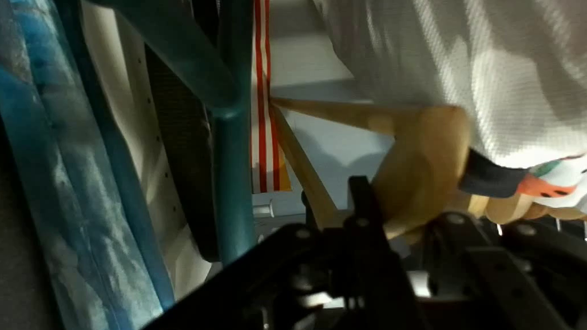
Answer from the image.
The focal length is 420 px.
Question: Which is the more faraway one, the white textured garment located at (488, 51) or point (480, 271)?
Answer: the white textured garment located at (488, 51)

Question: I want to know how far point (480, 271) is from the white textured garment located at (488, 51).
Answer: 12.6 cm

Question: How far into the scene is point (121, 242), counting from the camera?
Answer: 18.4 cm

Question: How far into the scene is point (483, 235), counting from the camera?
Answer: 11.8 cm

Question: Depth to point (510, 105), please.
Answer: 18.5 cm

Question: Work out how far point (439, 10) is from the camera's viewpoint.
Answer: 20.9 cm

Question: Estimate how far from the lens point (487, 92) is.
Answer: 19.9 cm

